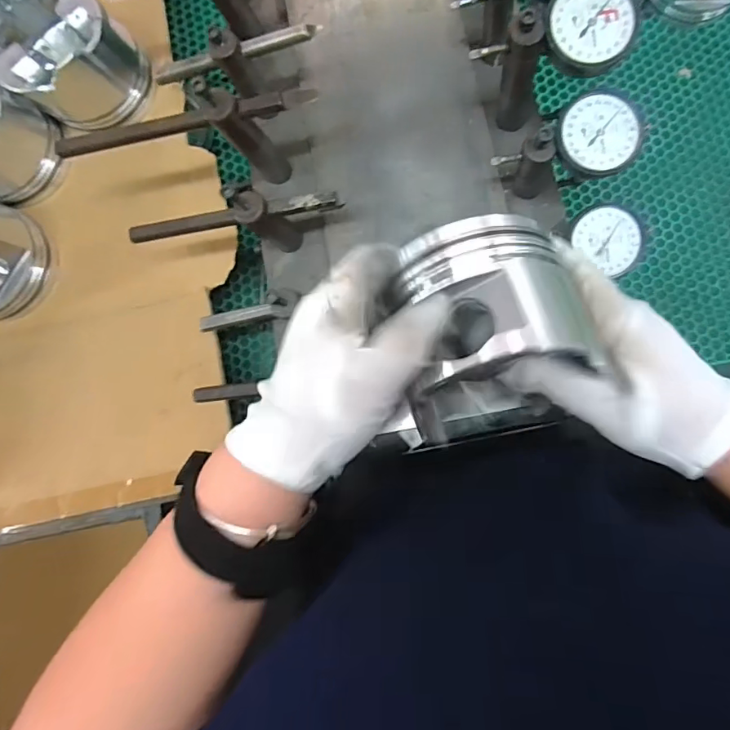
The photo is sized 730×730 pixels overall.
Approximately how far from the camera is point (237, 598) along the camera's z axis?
26.9 centimetres

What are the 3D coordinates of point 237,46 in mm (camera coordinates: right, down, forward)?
(-90, -229, 339)

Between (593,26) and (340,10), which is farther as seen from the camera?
(340,10)

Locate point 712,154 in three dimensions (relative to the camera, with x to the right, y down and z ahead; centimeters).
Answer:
(37.2, -22.5, 46.1)

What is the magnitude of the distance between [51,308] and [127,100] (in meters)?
0.198

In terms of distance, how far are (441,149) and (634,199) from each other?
250 millimetres

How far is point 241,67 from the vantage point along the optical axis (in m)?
0.351

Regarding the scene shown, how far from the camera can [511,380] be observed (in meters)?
0.260

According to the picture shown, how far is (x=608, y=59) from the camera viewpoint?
26.1cm

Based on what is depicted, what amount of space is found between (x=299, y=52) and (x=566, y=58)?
242 mm

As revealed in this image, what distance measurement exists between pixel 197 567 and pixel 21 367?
331 millimetres

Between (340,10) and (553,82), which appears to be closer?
(340,10)

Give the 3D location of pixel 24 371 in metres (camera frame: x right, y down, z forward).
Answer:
(-0.302, 0.000, 0.488)

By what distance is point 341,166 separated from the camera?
39.6 cm

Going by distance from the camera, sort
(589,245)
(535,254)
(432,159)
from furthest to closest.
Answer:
(432,159) > (589,245) > (535,254)

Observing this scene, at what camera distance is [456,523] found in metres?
0.273

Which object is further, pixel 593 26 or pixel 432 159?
pixel 432 159

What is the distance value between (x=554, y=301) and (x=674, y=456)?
0.097 meters

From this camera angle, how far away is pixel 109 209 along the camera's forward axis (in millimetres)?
463

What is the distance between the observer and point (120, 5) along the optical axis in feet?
1.445

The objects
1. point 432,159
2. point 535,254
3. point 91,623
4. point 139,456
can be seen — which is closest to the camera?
point 535,254

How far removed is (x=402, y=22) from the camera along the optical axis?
38.8 centimetres

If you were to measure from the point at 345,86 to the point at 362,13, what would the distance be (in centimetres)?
6.7
